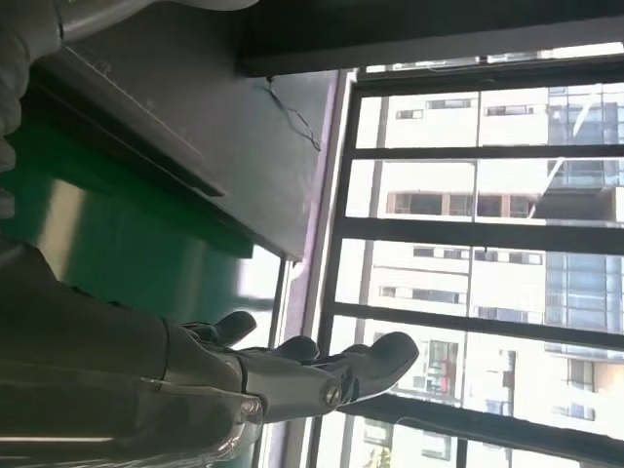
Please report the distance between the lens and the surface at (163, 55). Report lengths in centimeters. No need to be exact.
34cm.

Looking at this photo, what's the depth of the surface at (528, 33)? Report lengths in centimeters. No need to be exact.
35cm.

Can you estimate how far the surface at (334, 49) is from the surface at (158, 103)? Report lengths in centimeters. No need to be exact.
17cm.

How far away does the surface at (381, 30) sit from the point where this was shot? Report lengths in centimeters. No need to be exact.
39cm.

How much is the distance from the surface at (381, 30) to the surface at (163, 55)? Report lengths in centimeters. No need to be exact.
20cm.

